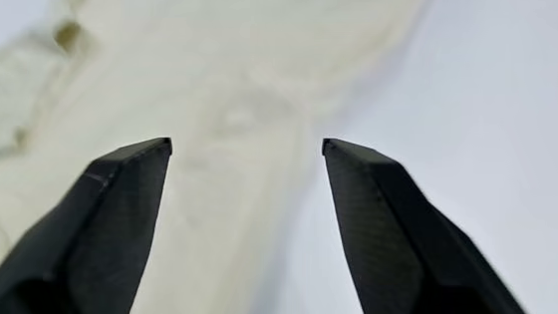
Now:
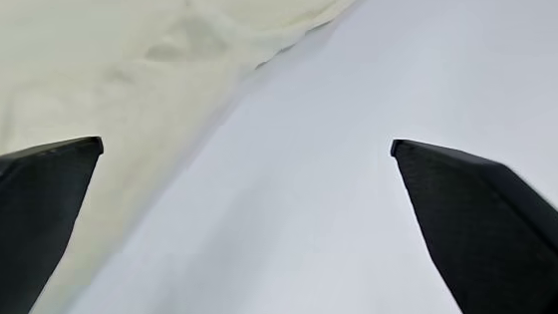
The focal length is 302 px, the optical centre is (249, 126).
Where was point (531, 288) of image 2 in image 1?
on the gripper
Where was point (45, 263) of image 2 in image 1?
on the gripper
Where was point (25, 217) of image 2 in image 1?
on the gripper
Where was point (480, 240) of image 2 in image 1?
on the gripper
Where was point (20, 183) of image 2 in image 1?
on the gripper
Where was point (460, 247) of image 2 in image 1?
on the gripper
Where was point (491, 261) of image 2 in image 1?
on the gripper
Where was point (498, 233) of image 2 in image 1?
on the gripper
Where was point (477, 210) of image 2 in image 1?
on the gripper
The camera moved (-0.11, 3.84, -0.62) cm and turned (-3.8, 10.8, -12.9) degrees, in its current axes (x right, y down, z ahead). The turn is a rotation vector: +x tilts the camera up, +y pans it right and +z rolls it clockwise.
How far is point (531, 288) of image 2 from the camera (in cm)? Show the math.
Same point in image 1: it moves with the camera, so can't triangulate
Depth by eye ≈ 5.3 cm
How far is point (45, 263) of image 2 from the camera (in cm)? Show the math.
Same point in image 1: it moves with the camera, so can't triangulate
Depth by eye ≈ 7.4 cm
